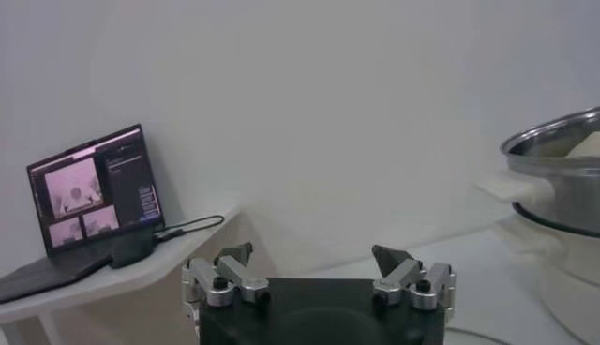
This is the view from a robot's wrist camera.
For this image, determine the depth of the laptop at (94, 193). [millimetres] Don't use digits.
Eight hundred three millimetres.
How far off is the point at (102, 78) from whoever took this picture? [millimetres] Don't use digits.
Seven hundred ninety-one millimetres.
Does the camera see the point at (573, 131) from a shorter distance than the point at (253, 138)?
Yes.
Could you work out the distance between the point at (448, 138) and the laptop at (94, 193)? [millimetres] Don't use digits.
Eight hundred eighty-one millimetres.
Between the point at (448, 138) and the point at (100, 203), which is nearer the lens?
The point at (448, 138).
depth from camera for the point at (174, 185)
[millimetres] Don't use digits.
Seven hundred ninety-five millimetres.
